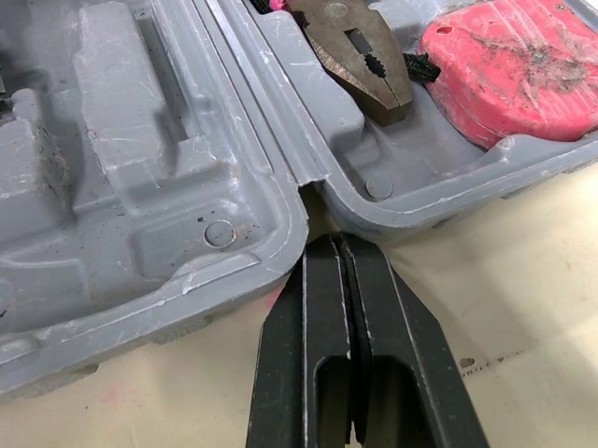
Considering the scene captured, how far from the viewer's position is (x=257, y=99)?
0.318ft

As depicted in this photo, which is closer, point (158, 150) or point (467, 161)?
point (158, 150)

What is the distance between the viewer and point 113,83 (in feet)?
0.322

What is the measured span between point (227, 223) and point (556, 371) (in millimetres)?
98

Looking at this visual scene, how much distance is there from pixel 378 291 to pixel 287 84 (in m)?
0.059

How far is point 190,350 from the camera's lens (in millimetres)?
89

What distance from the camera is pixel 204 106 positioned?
10.0 cm

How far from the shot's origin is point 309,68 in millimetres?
104

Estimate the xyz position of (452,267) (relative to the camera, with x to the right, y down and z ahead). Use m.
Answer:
(0.045, 0.013, 0.105)

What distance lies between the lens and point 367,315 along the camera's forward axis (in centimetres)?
6.4

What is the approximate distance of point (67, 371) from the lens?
6.5cm

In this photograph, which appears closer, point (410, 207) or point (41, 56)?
point (410, 207)

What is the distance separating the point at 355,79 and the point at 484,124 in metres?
0.039

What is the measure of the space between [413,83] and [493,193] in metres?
0.055

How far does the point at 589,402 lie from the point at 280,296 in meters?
0.089

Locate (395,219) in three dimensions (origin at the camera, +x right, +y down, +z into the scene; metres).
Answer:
(0.021, -0.001, 0.078)

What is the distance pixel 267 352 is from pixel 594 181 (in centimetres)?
13.0

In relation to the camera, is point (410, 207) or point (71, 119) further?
point (71, 119)

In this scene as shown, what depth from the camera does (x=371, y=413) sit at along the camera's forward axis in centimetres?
5.9

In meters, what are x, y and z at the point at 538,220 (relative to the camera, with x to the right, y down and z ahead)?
(0.077, 0.000, 0.115)

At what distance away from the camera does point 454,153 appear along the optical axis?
111 millimetres
